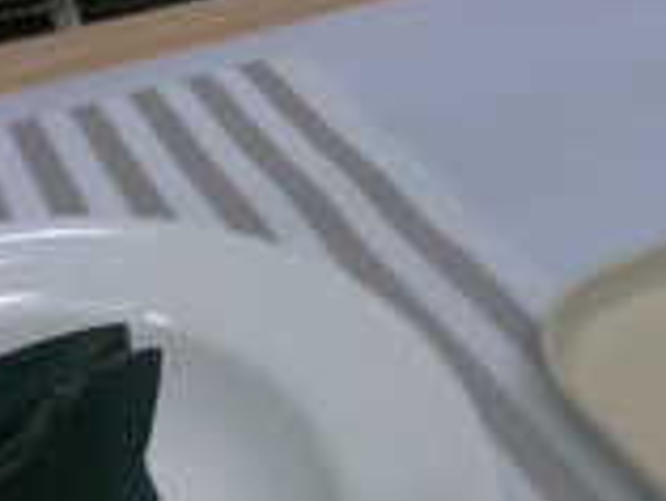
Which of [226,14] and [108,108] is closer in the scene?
[108,108]

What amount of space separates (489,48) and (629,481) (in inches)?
9.32

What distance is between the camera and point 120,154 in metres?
0.36

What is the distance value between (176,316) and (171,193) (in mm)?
106

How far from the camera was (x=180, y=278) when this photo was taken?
0.788 ft

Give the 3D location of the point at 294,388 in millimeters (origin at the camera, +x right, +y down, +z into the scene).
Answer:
(-8, 31, 210)

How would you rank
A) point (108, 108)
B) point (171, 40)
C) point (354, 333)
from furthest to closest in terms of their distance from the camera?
1. point (171, 40)
2. point (108, 108)
3. point (354, 333)

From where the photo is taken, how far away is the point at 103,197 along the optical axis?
1.093 ft

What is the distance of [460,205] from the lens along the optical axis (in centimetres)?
30.9

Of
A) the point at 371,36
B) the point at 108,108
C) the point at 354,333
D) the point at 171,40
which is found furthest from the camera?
the point at 171,40

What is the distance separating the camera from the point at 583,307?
0.25 meters

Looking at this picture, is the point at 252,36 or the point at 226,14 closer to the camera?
the point at 252,36

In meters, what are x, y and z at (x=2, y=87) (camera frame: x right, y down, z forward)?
(-0.142, -0.071, 0.450)

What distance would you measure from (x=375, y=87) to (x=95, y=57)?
15.4 cm

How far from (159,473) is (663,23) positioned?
305 millimetres

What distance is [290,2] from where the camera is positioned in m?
0.48

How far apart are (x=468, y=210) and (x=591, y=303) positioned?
0.227ft

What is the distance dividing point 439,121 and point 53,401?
28.8 centimetres

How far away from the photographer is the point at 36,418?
78 mm

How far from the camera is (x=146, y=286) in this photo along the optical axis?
241 mm

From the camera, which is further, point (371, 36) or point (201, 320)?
point (371, 36)

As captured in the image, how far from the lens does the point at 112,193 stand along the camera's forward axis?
1.101 ft

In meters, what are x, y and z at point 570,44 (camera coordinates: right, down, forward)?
(0.103, -0.090, 0.397)
